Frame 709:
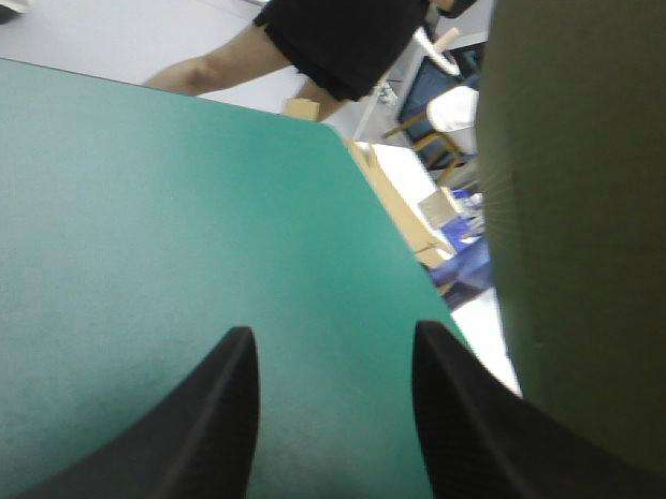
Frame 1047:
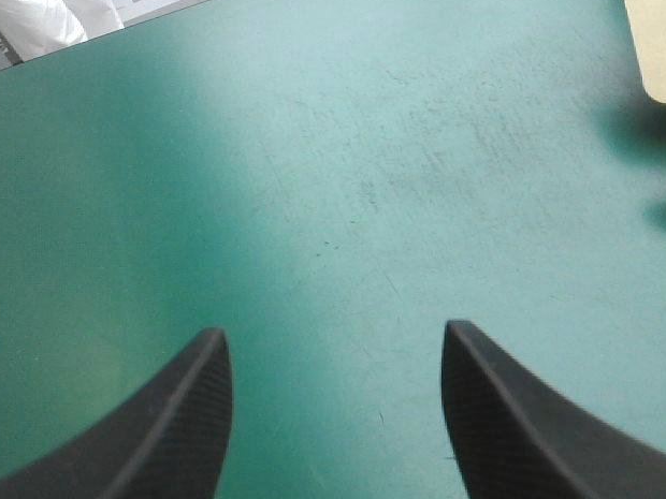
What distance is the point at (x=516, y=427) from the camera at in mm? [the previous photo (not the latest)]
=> 77 mm
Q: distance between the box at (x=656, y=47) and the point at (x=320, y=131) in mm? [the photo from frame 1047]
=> 293 mm
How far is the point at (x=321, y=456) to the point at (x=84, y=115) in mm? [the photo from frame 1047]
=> 458 mm
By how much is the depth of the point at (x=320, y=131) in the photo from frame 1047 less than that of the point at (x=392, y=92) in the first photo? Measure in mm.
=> 2879 mm
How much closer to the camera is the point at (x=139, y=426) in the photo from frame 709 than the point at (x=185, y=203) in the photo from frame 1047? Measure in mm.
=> 417 mm
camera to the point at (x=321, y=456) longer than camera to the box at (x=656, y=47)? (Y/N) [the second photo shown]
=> N
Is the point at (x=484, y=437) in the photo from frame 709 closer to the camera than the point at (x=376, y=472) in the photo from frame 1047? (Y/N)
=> Y
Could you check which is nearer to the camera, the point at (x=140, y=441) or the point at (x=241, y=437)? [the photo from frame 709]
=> the point at (x=140, y=441)
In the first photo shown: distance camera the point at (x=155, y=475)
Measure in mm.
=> 67 mm
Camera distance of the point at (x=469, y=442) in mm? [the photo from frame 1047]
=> 102 mm
